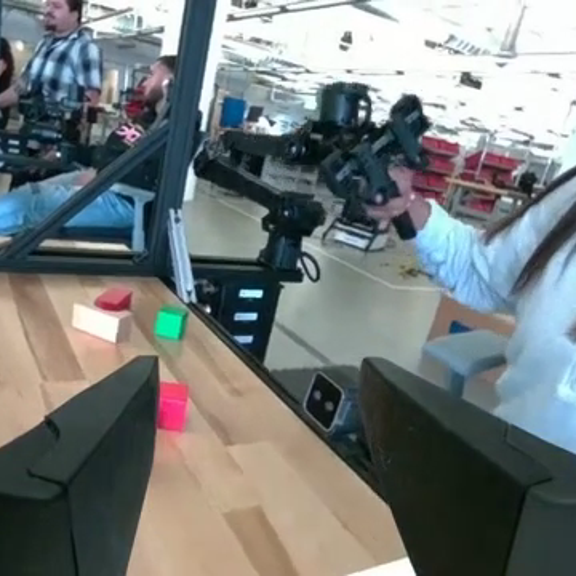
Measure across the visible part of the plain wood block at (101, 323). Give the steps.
Actual size ≈ 6.9 cm
Edge pixels: (73, 319), (130, 328)
Size in pixels = √((130 - 73)² + (328 - 319)²) = 58 px
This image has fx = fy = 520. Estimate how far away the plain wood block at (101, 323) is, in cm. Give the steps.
Depth = focal length · actual size / size in pixels = 520 · 6.9 / 58 = 61.9 cm
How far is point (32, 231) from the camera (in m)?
0.727
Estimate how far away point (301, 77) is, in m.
3.765
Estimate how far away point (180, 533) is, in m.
0.336
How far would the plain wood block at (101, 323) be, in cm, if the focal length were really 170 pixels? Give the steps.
Depth = focal length · actual size / size in pixels = 170 · 6.9 / 58 = 20.2 cm
